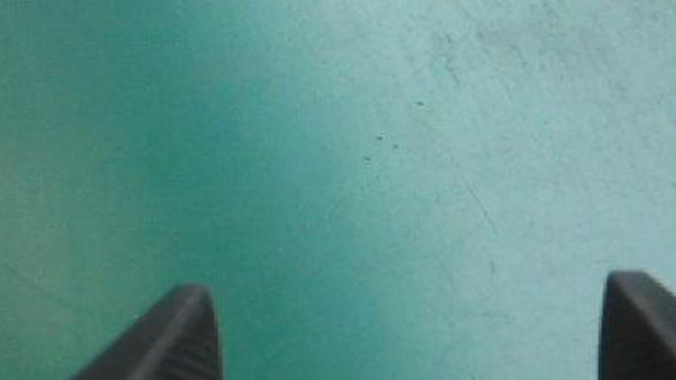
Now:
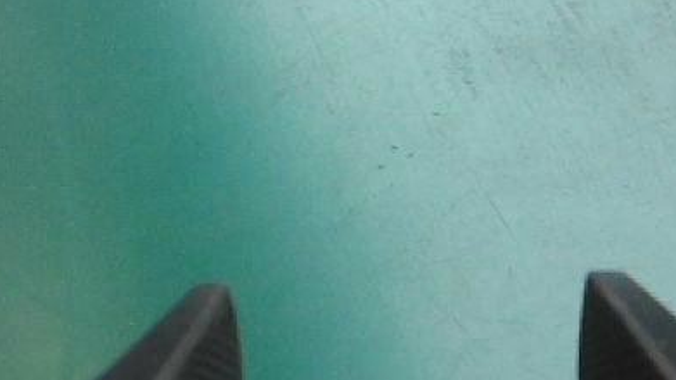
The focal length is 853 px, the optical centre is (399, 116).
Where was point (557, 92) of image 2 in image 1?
[538, 80]
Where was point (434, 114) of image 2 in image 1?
[418, 103]
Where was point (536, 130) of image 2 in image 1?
[518, 120]
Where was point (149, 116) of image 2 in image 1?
[136, 103]
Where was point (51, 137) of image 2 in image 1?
[40, 124]
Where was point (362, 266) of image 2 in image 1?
[352, 260]
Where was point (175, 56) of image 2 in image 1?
[158, 38]
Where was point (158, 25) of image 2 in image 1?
[138, 3]
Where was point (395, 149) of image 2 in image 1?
[380, 139]
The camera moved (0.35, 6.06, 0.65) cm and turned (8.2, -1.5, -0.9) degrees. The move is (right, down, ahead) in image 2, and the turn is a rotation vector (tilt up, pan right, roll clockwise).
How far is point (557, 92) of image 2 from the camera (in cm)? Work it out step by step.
Same point in image 1: (538, 80)
Lens distortion: small
With the camera's turn undone = (538, 80) rotated by (-8.2, 1.5, 0.9) degrees = (561, 205)
Shift in y = 205 - 92 = 113 px
Pixels from centre = 205 - 116 = 89 px
Depth = (focal length * move down - pixels from centre * move ahead) / shift = (853 * 6.06 - 89 * 0.65) / 113 = (5169.18 - 57.85) / 113 = 5111.33 / 113 = 45.2 cm
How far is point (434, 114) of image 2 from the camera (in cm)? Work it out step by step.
Same point in image 1: (418, 103)
Lens distortion: small
With the camera's turn undone = (418, 103) rotated by (-8.2, 1.5, 0.9) degrees = (440, 226)
Shift in y = 226 - 114 = 112 px
Pixels from centre = 226 - 116 = 110 px
Depth = (focal length * move down - pixels from centre * move ahead) / shift = (853 * 6.06 - 110 * 0.65) / 112 = (5169.18 - 71.5) / 112 = 5097.68 / 112 = 45.5 cm
